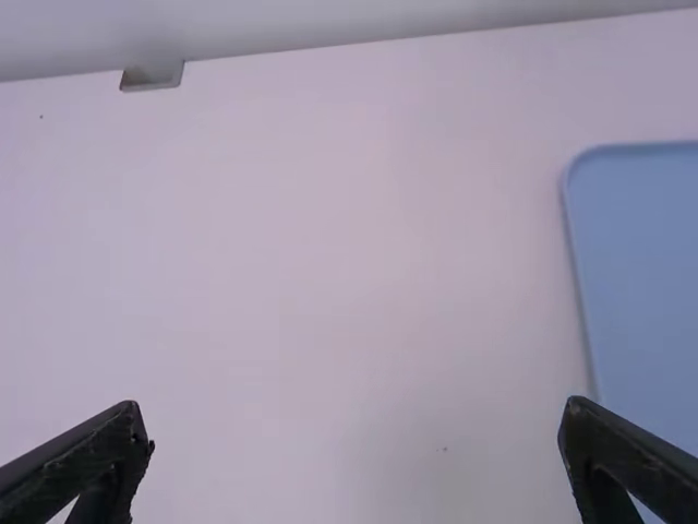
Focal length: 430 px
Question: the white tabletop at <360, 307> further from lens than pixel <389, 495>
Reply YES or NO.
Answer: YES

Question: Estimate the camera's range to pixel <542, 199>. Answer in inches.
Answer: The depth is 12.4 in.

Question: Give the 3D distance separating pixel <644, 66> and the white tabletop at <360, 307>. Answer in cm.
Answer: 30.4 cm or so.

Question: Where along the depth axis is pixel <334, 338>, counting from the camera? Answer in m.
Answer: Roughly 0.297 m from the viewpoint.

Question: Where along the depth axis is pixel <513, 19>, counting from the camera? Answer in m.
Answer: Around 0.395 m.

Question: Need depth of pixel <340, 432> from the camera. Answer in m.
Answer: It's 0.274 m away.

